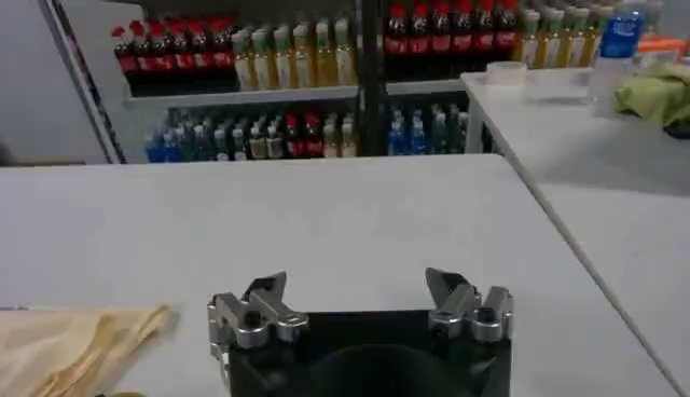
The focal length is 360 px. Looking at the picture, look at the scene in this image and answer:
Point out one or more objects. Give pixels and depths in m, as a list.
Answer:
- shirt (64, 346): 0.300 m

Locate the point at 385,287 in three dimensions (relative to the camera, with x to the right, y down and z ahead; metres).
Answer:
(0.035, 0.078, 0.341)

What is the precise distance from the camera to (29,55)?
1.892m

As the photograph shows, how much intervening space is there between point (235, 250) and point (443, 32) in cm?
109.9

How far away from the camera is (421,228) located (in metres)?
0.418

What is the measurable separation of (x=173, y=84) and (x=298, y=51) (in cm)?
50.1

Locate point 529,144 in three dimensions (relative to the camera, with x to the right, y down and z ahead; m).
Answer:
(0.308, -0.105, 0.606)

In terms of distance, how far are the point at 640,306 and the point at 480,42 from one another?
1.102 m

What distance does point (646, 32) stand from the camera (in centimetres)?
112.2

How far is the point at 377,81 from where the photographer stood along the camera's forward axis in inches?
45.70

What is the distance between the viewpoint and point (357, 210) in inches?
17.95

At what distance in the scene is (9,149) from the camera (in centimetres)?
218.3

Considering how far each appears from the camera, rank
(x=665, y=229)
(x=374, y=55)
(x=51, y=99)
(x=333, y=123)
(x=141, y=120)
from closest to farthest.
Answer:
(x=665, y=229) → (x=374, y=55) → (x=333, y=123) → (x=141, y=120) → (x=51, y=99)

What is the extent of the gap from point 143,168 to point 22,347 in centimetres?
36.5

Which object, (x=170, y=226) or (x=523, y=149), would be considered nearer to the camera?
(x=170, y=226)

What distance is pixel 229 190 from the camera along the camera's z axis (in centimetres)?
52.5

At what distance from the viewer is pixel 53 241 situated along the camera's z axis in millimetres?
440

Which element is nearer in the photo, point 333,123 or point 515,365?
point 515,365
